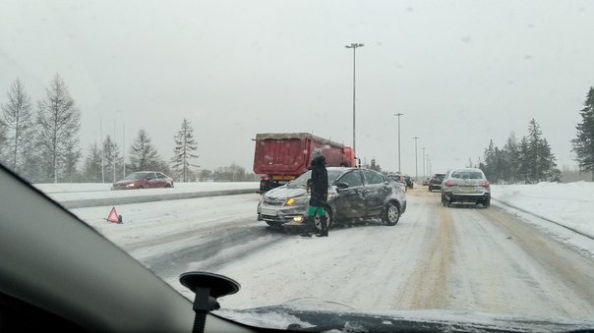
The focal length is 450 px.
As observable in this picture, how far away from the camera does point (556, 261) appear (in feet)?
21.0

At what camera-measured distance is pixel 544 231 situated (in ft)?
33.5

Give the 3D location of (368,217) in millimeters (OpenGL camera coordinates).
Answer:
(1756, -1259, -11180)

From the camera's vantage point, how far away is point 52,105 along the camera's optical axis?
220cm

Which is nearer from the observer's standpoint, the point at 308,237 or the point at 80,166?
the point at 80,166

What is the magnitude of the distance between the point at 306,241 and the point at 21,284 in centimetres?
712

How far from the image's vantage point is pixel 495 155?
519 inches

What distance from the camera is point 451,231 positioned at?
9883 mm

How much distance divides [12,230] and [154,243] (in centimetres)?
489

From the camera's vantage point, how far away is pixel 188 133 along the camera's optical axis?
3.55m

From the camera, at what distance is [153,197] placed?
16.6ft

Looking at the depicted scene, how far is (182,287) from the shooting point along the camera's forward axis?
2.18 meters

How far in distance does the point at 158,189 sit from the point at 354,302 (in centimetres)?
227

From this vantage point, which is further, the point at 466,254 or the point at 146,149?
the point at 466,254

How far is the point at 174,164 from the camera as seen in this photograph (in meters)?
3.35

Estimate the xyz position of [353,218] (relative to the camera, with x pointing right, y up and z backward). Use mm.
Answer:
(1352, -1246, -10852)

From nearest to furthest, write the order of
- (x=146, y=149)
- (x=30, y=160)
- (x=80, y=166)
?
1. (x=30, y=160)
2. (x=80, y=166)
3. (x=146, y=149)

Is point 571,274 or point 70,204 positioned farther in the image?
point 571,274

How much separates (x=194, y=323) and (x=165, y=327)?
12 cm

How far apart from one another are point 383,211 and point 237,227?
3.69 m

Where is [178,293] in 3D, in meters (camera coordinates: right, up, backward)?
(-0.55, -0.59, -2.11)

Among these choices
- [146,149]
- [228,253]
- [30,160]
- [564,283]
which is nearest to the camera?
[30,160]

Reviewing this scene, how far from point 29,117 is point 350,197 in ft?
30.1
